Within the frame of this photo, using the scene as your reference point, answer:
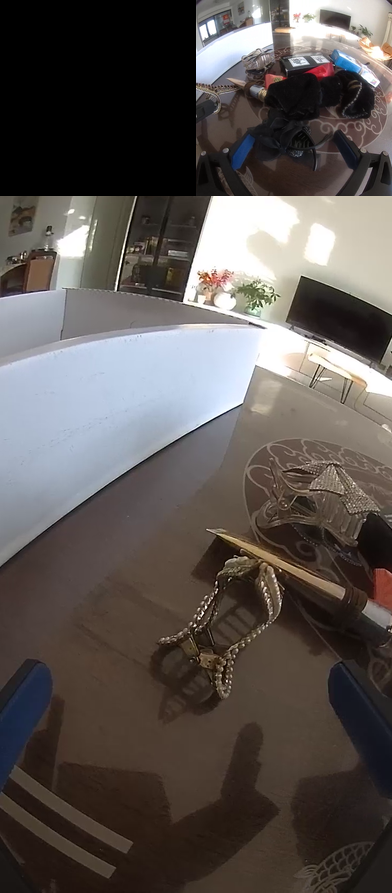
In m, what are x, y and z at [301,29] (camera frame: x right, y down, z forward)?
(0.216, -2.141, 2.303)

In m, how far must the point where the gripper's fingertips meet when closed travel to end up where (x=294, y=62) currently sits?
0.104

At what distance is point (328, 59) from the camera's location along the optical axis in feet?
0.521

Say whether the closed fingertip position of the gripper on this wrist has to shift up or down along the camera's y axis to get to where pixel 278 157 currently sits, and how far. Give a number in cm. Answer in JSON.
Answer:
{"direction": "down", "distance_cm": 2.2}

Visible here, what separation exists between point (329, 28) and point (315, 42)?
2.436 metres

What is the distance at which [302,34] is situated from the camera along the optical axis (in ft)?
1.408

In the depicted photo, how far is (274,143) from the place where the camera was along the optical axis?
8.2cm

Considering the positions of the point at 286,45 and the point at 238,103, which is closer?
the point at 238,103

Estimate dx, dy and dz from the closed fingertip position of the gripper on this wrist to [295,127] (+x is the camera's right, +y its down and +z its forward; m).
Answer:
(0.001, -0.015, -0.038)

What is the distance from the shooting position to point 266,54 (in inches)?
6.56

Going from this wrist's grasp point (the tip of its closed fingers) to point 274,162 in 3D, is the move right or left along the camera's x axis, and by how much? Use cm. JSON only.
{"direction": "left", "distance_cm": 2.3}

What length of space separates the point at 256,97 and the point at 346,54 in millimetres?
182

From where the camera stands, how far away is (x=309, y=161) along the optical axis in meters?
0.084

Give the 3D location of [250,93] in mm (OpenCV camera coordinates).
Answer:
(-65, -8, 128)

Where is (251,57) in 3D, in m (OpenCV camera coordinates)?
(-0.074, -0.072, 0.138)

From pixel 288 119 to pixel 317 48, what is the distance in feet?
0.945

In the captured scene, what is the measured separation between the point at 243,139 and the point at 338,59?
179 millimetres

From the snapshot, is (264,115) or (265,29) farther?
(265,29)

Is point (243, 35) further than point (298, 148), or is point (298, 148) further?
point (243, 35)

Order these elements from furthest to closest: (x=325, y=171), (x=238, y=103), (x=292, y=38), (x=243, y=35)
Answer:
(x=292, y=38)
(x=243, y=35)
(x=238, y=103)
(x=325, y=171)

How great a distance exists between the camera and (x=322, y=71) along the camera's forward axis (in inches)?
5.17

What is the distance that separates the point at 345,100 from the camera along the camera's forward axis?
0.368ft

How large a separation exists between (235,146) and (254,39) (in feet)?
0.999

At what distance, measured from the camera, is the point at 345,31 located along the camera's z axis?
66.58 inches

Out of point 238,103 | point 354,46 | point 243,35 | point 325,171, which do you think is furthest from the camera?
point 354,46

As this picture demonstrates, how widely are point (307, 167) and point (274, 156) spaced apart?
39 mm

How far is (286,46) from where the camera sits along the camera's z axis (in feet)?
0.935
